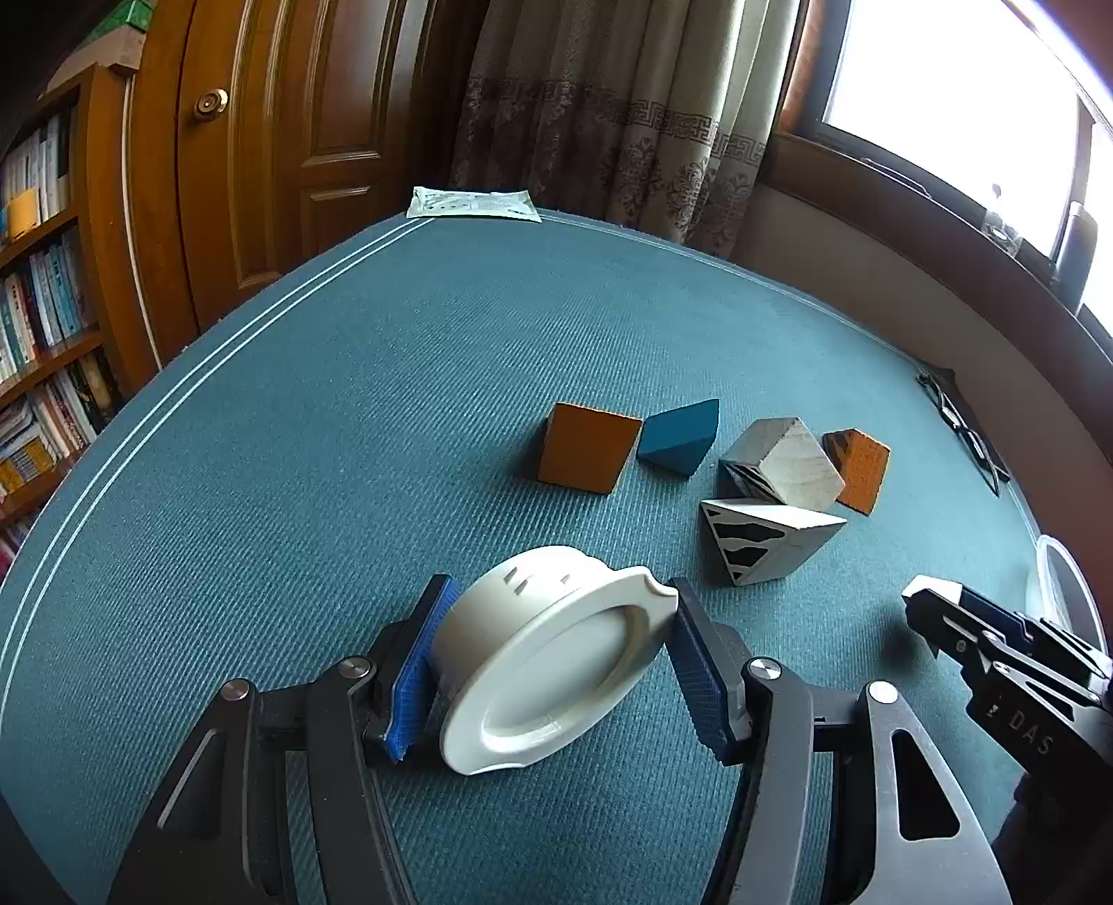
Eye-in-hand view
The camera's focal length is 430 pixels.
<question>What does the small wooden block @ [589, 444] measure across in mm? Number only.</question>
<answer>30</answer>
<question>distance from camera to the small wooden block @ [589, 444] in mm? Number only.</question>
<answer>149</answer>
